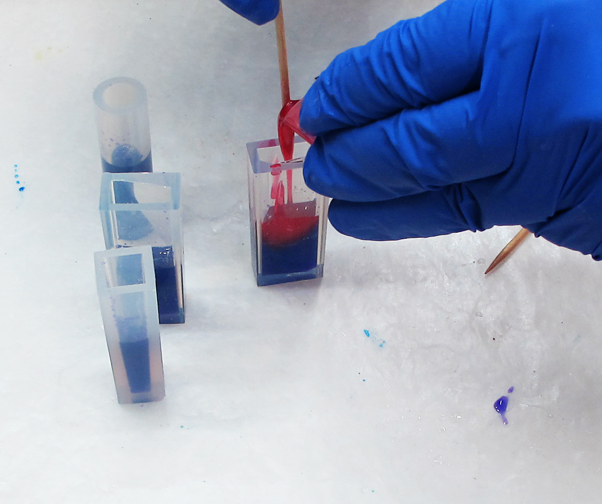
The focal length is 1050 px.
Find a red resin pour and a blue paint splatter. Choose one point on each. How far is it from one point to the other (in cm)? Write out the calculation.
Red resin pour: pixel (283, 212), depth: about 33.1 cm
Blue paint splatter: pixel (503, 405), depth: about 32.7 cm
Gap in the image plane: about 9.1 cm
Depth gap = 33.1 - 32.7 = 0.4 cm
Straight-line distance = sqrt(gap in the image plane^2 + depth gap^2) = sqrt(9.1^2 + 0.4^2) = 9.1 cm
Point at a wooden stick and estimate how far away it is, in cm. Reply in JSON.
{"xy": [508, 248], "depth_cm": 35.1}
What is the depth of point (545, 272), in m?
0.35
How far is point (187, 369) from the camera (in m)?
0.33
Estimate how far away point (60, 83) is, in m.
0.39
